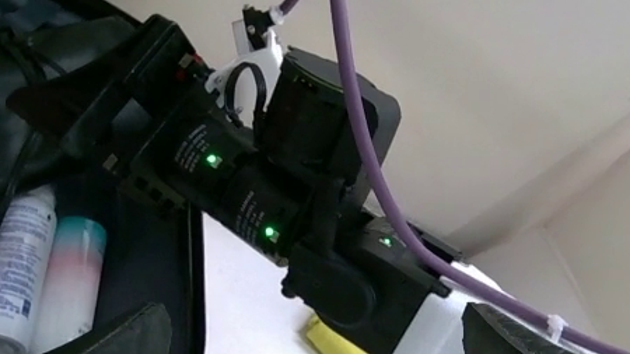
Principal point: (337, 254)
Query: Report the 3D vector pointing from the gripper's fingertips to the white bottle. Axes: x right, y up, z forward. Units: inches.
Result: -8.5, 0.0, 8.6
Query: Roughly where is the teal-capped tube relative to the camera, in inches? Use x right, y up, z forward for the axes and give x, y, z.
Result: -7.8, -0.8, 16.0
